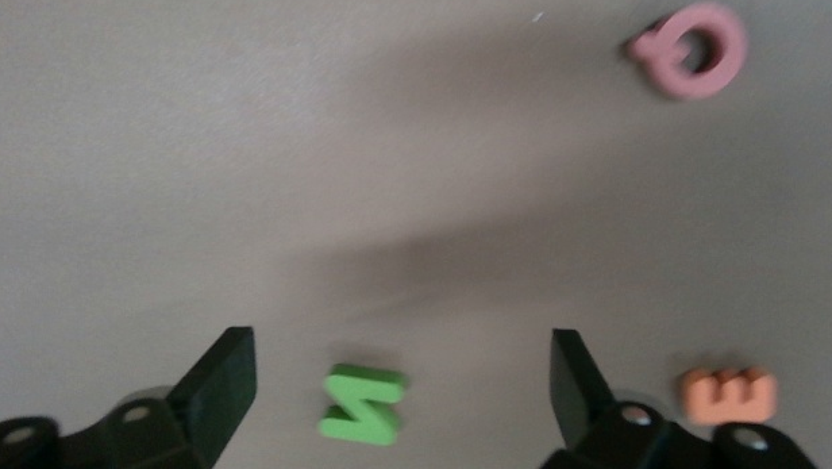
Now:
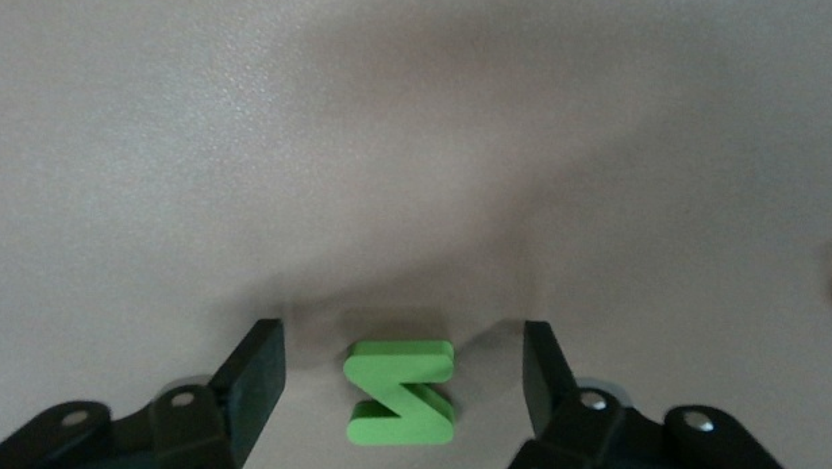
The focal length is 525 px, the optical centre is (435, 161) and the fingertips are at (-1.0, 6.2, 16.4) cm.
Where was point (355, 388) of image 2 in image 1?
[329, 396]
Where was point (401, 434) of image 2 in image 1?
[357, 433]
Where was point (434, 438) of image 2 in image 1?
[378, 440]
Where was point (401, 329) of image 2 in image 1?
[370, 360]
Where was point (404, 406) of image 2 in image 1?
[362, 414]
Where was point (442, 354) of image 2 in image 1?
[395, 383]
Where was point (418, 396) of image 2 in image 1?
[373, 409]
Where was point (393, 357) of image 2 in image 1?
[360, 380]
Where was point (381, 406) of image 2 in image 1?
[346, 412]
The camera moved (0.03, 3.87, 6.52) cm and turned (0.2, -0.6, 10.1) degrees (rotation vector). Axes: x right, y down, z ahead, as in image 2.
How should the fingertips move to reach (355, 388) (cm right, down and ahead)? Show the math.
In image 1: (329, 396)
Lens distortion: small
With the camera's turn undone = (329, 396) rotated by (-0.2, 0.6, -10.1) degrees = (377, 412)
Parallax in y = 412 - 388 = 24 px
Pixels from centre = 412 - 161 = 251 px
Depth = (focal length × move down - pixels from centre × move ahead) / parallax = (525 × 3.87 - 251 × 6.52) / 24 = (2031.75 - 1636.52) / 24 = 395.23 / 24 = 16.5 cm
Right of the camera = (x - centre x) × depth / focal length = (355 - 435) × 16.5 / 525 = -2.5 cm
Down from the camera = (y - centre y) × depth / focal length = (388 - 161) × 16.5 / 525 = 7.1 cm
Offset = (right, down, depth) - fingertips = (-2.5, 7.1, 16.5) - (-1.0, 6.2, 16.4) = (-1.5, 0.9, 0.1) cm
Between the fingers? yes
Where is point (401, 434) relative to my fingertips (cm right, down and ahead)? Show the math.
In image 1: (357, 433)
Lens distortion: small
With the camera's turn undone = (357, 433) rotated by (-0.2, 0.6, -10.1) degrees = (412, 444)
Parallax in x = 412 - 401 = 11 px
Pixels from centre = 412 - 435 = -23 px
Depth = (focal length × move right - pixels from centre × move ahead) / parallax = (525 × 0.03 - (-23) × 6.52) / 11 = (15.75 - (-149.96)) / 11 = 165.71 / 11 = 15.1 cm
Right of the camera = (x - centre x) × depth / focal length = (401 - 435) × 15.1 / 525 = -1.0 cm
Down from the camera = (y - centre y) × depth / focal length = (434 - 161) × 15.1 / 525 = 7.9 cm
Offset = (right, down, depth) - fingertips = (-1.0, 7.9, 15.1) - (-1.0, 6.2, 16.4) = (0.0, 1.7, -1.3) cm
Between the fingers? maybe
